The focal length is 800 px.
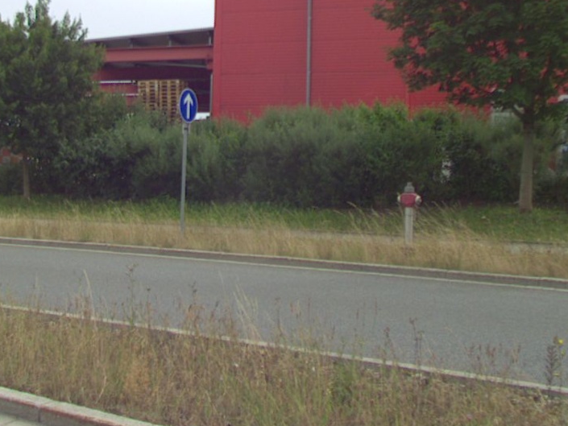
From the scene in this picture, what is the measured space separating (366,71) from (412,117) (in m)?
6.26

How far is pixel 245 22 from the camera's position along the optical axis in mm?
30053

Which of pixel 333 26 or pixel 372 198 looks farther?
pixel 333 26

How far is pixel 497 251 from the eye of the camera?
12.2 metres

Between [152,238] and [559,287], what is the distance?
637 cm

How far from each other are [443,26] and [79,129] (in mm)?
12854

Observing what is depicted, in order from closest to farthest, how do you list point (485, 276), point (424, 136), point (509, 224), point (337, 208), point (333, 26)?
point (485, 276)
point (509, 224)
point (424, 136)
point (337, 208)
point (333, 26)

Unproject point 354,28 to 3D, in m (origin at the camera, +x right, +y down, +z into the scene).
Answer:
(2.51, -6.50, 29.42)

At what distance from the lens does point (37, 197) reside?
25.8 metres

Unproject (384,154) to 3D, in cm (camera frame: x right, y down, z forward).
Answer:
(236, -139, 1988)

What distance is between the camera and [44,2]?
24.4 meters

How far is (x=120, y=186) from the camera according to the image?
23983 millimetres

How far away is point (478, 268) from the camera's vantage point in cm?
1064

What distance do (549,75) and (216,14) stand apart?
1555 cm

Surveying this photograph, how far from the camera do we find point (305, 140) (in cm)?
2080

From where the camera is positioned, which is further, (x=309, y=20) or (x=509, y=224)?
(x=309, y=20)

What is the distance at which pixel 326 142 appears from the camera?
822 inches

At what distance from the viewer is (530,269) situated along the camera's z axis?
10.5 metres

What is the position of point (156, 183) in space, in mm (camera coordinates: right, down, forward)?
(-3677, -823, 22868)

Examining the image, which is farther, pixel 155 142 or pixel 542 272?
pixel 155 142

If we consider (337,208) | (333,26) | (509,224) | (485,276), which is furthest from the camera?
(333,26)

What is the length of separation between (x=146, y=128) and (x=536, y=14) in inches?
503

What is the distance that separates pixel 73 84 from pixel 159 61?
7288 mm
